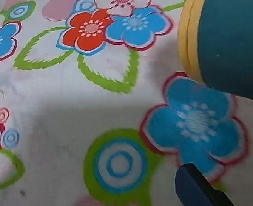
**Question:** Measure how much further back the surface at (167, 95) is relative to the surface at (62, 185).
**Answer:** About 36 mm.

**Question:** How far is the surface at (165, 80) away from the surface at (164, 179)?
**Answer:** About 83 mm.

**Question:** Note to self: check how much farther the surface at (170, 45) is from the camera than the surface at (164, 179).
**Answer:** About 67 mm.

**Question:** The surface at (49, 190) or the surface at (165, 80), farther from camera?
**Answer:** The surface at (165, 80).

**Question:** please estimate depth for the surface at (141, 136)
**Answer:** About 169 mm.

